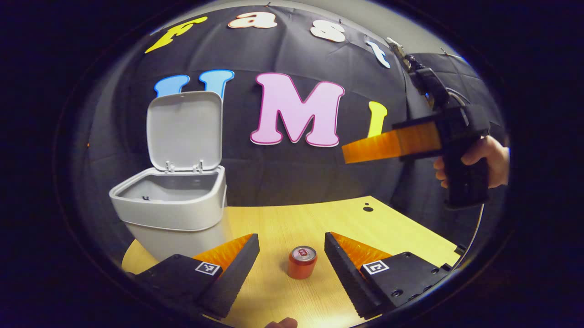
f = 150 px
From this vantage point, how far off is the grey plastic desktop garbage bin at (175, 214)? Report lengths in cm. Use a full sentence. From the viewpoint of this photo, the grey plastic desktop garbage bin at (175, 214) is 15.2 cm away.
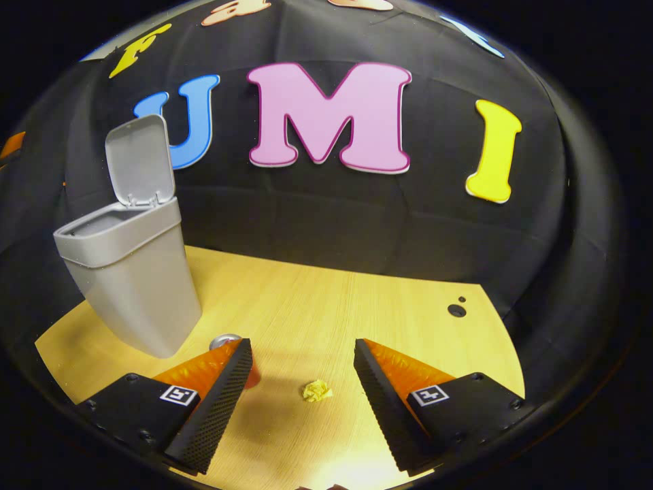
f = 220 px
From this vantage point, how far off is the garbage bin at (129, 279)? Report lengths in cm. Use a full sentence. From the viewpoint of this photo, the garbage bin at (129, 279) is 20.9 cm away.
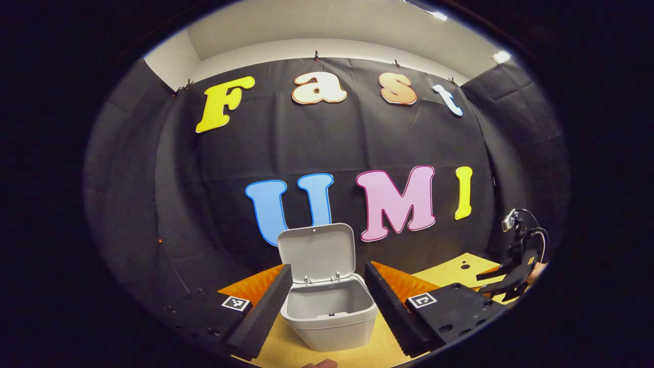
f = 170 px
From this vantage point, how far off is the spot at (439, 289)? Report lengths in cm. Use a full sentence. From the viewpoint of this photo, the spot at (439, 289) is 6.0 cm away.
